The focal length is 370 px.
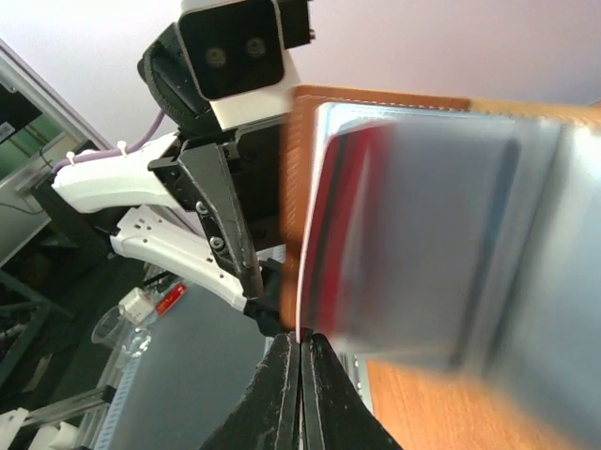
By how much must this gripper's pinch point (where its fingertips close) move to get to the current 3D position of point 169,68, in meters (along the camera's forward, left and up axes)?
(0.142, 0.084, 0.133)

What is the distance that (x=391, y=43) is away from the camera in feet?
1.939

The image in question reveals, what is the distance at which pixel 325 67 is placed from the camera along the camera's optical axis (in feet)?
2.017

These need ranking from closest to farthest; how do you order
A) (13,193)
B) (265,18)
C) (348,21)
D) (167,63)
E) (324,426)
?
(324,426)
(265,18)
(167,63)
(348,21)
(13,193)

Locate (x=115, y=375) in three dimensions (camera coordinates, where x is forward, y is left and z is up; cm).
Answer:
(78.5, 39.2, -32.9)

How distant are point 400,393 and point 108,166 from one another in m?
0.417

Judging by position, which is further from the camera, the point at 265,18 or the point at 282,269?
the point at 282,269

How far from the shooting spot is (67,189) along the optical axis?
0.412m

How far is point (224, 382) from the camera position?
0.606 meters

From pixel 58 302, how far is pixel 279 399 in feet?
14.225

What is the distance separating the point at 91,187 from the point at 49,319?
12.671 ft

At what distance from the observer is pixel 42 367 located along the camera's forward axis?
284.6 centimetres

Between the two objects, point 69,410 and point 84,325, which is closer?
point 69,410

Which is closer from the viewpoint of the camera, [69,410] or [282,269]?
[282,269]

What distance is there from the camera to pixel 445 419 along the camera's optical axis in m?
0.392

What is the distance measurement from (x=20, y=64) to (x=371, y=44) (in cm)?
59.9

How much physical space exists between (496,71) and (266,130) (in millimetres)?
593

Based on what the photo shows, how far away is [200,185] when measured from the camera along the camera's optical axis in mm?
159

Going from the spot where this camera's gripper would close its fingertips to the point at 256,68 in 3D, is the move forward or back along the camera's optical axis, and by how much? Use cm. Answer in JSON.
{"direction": "forward", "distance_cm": 7.8}

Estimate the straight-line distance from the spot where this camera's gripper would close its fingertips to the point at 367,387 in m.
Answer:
0.419

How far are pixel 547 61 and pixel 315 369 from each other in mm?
735

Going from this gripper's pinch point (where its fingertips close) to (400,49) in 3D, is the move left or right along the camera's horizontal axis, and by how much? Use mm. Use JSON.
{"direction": "right", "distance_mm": 166}

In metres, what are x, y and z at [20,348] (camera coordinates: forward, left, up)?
(3.174, 2.415, -1.097)

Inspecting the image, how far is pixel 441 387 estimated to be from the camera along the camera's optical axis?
16.40 inches

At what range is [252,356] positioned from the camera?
611 millimetres

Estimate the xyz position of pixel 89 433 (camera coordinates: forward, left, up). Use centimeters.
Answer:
(70.7, 40.3, -41.0)

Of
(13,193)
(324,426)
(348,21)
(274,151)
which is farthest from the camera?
(13,193)
